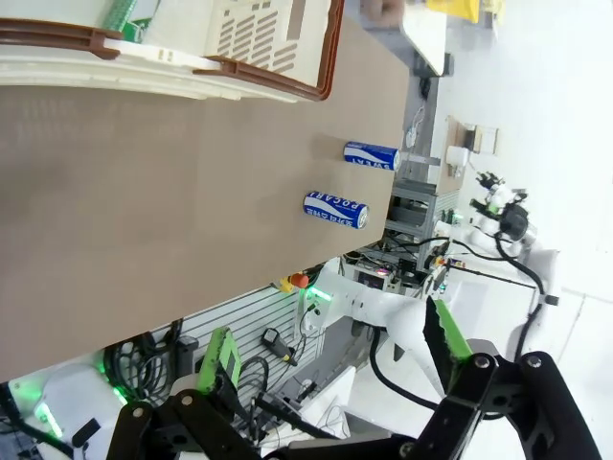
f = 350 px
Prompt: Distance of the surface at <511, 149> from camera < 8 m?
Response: Yep

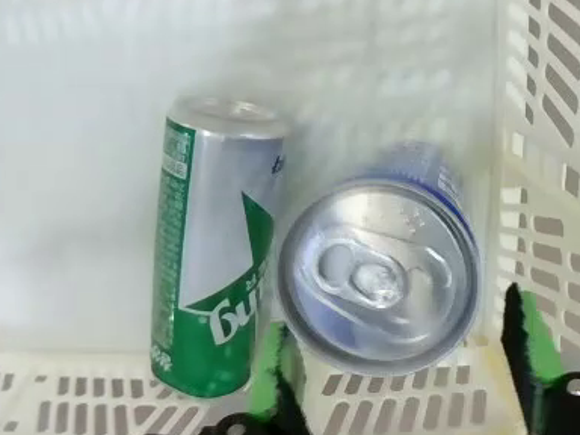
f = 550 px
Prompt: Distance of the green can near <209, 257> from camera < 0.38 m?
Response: Yep

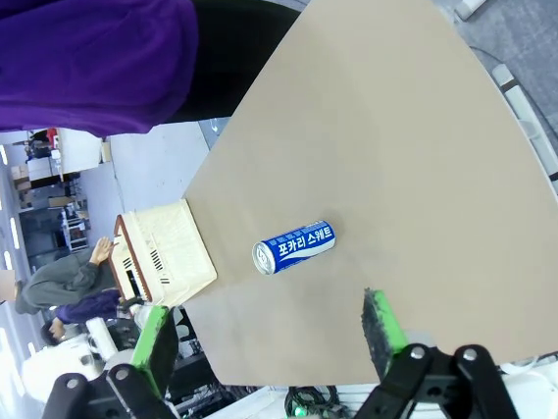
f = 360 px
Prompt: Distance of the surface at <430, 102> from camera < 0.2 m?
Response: Nope

